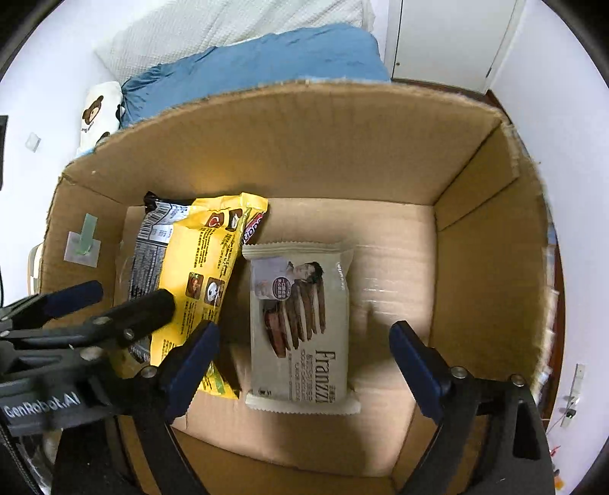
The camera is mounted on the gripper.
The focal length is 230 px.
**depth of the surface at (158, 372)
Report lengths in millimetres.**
65mm.

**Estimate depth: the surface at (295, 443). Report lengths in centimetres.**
13.3cm.

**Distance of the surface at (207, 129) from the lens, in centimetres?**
8.0cm.

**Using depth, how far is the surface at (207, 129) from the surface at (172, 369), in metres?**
0.094m.

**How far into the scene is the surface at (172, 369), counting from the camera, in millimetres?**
67mm.

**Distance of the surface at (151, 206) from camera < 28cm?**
Yes.

